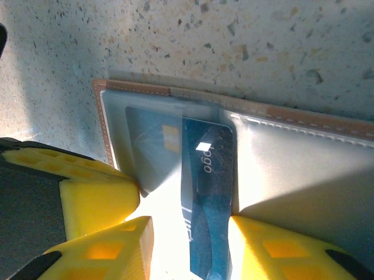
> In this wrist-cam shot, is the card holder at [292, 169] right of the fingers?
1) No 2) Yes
2) Yes
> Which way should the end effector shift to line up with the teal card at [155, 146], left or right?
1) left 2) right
1) left
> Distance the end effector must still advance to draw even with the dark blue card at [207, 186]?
0.2 inches.
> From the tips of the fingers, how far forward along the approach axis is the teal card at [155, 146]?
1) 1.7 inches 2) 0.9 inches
2) 0.9 inches
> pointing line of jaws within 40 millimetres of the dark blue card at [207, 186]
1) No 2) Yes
2) Yes
